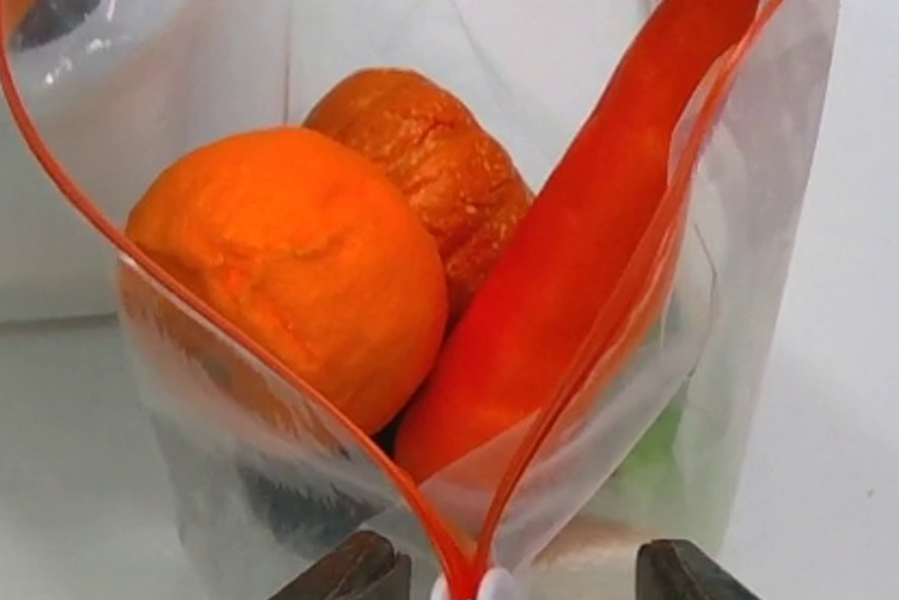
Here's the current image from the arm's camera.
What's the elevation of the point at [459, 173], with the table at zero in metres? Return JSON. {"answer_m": 0.160}
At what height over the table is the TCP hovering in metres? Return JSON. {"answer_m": 0.187}
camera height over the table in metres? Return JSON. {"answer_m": 0.328}
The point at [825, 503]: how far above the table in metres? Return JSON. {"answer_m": 0.000}
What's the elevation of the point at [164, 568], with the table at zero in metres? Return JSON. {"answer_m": 0.000}
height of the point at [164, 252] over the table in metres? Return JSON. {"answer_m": 0.183}
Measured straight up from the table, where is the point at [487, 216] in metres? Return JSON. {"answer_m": 0.157}
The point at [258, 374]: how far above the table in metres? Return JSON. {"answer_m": 0.178}
